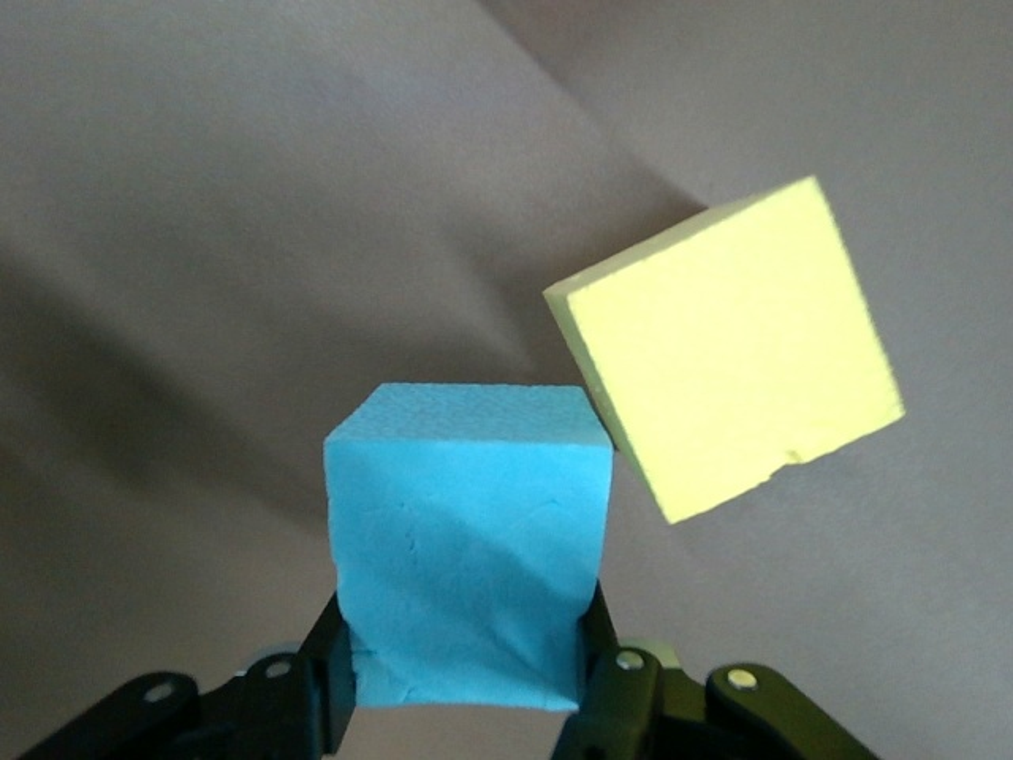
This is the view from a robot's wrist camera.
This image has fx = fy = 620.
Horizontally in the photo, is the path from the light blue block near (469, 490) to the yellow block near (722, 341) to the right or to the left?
right
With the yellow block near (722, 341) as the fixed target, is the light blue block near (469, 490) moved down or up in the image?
up
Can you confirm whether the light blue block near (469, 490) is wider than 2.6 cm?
yep
